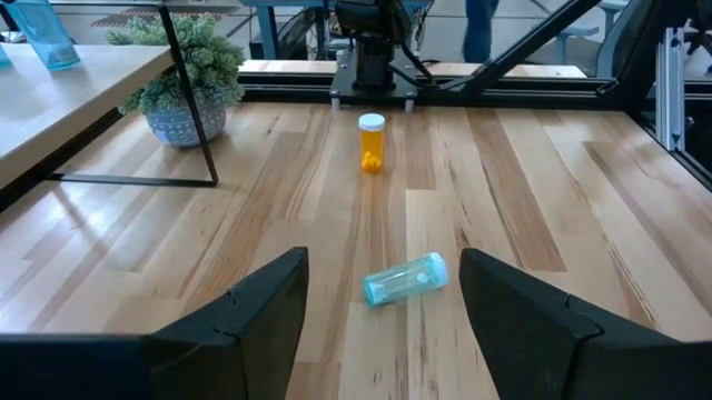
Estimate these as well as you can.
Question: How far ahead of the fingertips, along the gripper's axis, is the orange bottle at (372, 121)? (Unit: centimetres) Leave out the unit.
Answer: 28.4

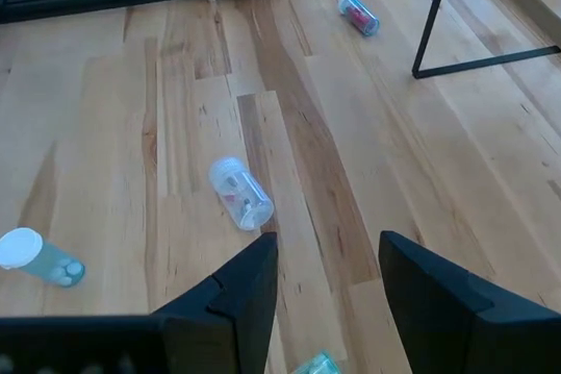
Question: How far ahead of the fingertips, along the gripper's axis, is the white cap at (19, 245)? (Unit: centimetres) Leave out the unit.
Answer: 9.7

